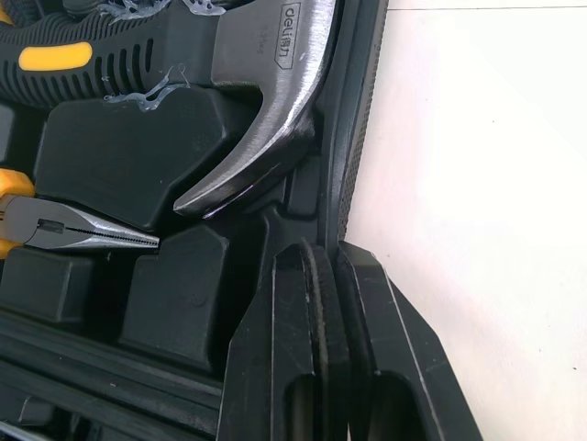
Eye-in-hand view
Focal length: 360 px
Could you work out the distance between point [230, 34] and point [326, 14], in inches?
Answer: 1.1 in
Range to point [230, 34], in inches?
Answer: 4.1 in
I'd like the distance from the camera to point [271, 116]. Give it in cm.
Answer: 9.5 cm
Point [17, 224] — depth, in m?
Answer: 0.125 m
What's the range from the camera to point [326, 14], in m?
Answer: 0.093 m
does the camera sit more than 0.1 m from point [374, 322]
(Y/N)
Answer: N
